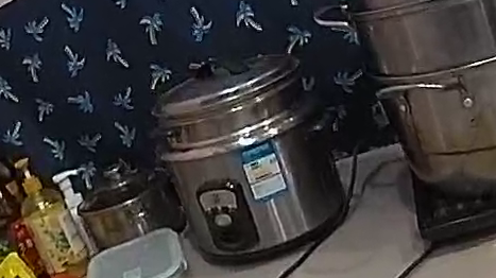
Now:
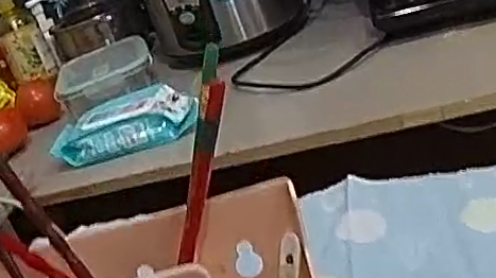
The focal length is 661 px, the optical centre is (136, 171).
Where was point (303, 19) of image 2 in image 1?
[344, 211]
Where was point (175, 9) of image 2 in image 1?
[211, 209]
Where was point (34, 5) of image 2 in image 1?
[62, 180]
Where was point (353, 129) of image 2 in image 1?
out of view
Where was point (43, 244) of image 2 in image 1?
out of view
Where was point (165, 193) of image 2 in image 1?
out of view
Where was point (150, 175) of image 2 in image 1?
out of view
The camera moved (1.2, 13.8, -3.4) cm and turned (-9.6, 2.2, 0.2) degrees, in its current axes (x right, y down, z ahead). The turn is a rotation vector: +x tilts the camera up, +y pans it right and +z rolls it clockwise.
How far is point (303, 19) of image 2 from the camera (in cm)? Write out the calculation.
In image 1: (344, 211)
Lens distortion: too large to triangulate
Depth by eye ≈ 99.9 cm
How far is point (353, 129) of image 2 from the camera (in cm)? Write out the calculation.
In image 1: out of view, so can't triangulate
Depth by eye ≈ 64.8 cm
